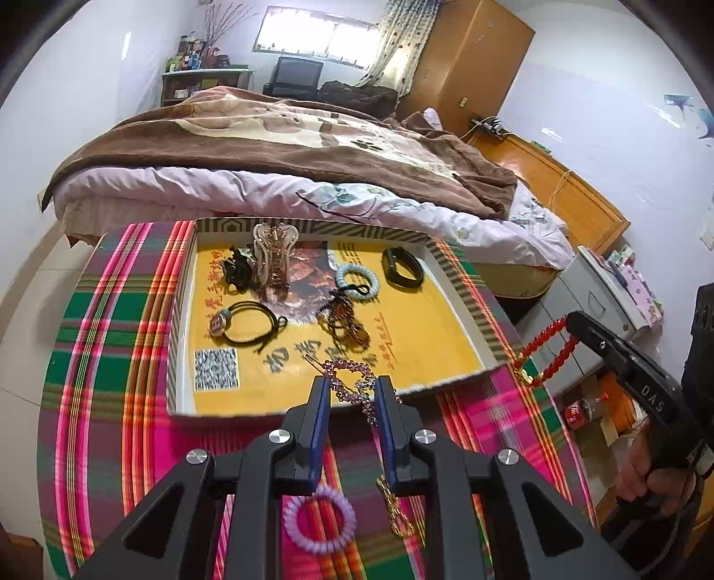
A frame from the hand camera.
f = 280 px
The straight-line distance between the surface at 563,321 and the surface at 403,411 is 160mm.
Comparing the surface at 215,280 and the surface at 395,268, the smaller distance from the camera belongs to the surface at 215,280.
The camera sees the yellow tray seen at 446,348 at a depth of 298mm.
Of the surface at 285,139 and the surface at 563,321, the shallower in depth is the surface at 563,321.
The distance between the lens and the surface at 210,123 is 629mm.
The vector from the surface at 350,143 to the yellow tray seen at 446,348 has a length of 971mm.
Seen from the camera, of the surface at 350,143 and the surface at 403,411 the further one is the surface at 350,143.
